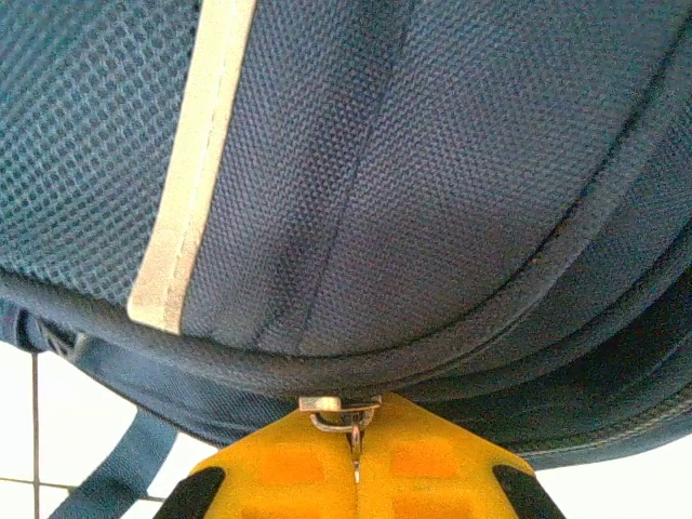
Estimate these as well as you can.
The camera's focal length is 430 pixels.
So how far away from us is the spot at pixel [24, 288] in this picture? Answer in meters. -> 0.067 m.
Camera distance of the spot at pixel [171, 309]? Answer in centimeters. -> 6.7 cm.
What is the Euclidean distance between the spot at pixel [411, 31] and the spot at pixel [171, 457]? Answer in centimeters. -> 18.3 cm.
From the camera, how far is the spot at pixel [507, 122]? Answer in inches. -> 2.4 in.
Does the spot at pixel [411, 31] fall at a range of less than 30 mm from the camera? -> No.
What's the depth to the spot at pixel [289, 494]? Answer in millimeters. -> 58 mm.
